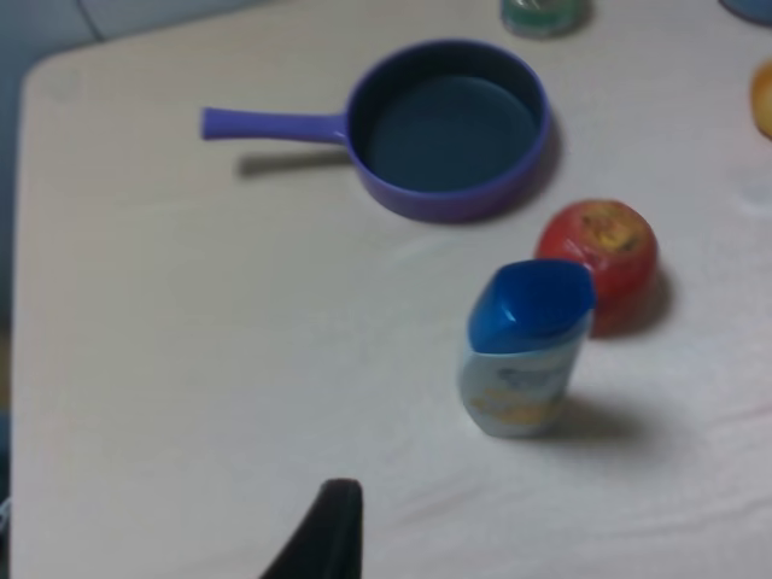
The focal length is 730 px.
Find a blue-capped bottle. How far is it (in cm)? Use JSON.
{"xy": [532, 314], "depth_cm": 28.5}
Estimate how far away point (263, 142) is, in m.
0.545
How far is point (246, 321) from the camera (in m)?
0.480
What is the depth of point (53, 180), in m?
0.549
